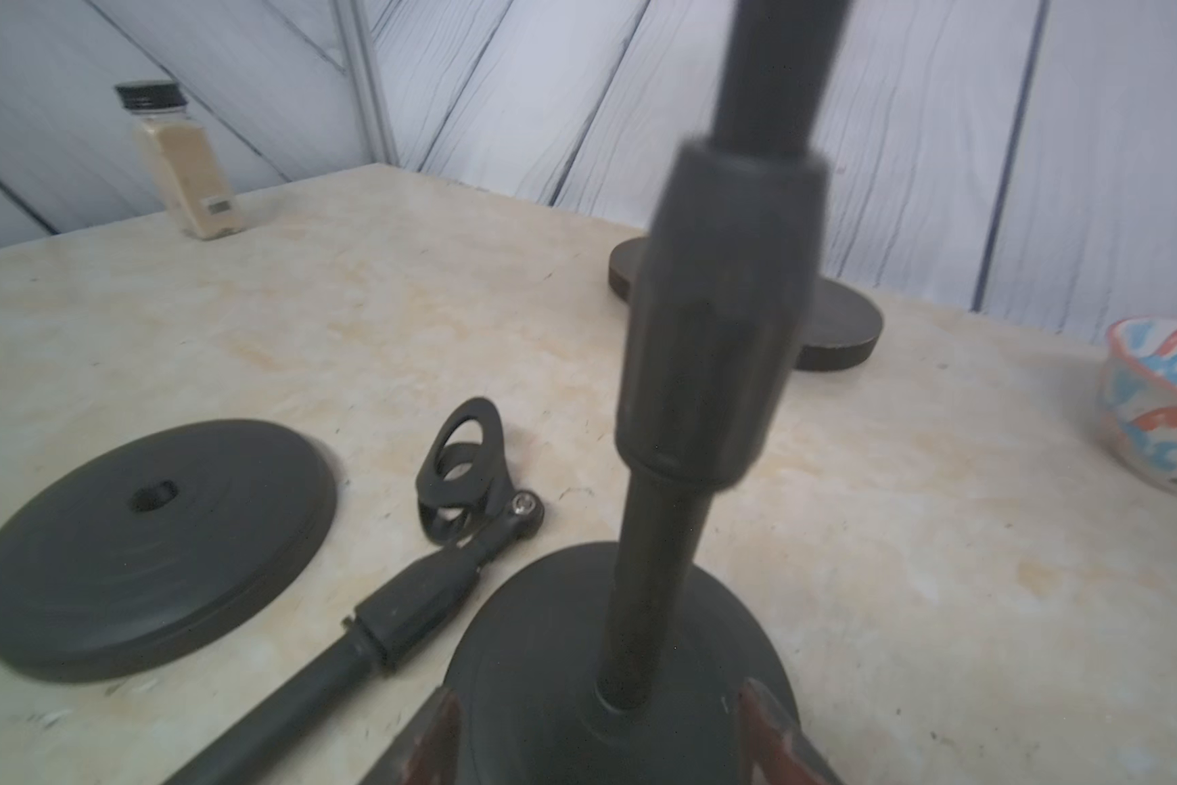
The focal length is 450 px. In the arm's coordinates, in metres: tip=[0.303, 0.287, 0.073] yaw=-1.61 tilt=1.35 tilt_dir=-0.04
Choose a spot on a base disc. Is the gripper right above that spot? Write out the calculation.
Base disc: at (155, 548)
Going straight down, the gripper lands at: (598, 755)
Gap right in the picture ≈ -0.160 m
Gap up in the picture ≈ 0.058 m
Picture right, in the arm's axes = (cos(yaw), sin(yaw)) = (cos(-1.61), sin(-1.61)) = (-0.039, -0.999)
Picture up, in the arm's axes = (-sin(yaw), cos(yaw)) = (0.999, -0.039)
Move = gap right × picture right + gap up × picture up = -0.160 × (-0.039, -0.999) + 0.058 × (0.999, -0.039) = (0.064, 0.158) m
Goal = tip + move = (0.303, 0.287) + (0.064, 0.158) = (0.367, 0.445) m
Length of the move = √(0.064² + 0.158²) = 0.170 m
Lined up (within 0.02 m)? 0.170 ≥ 0.02, so no
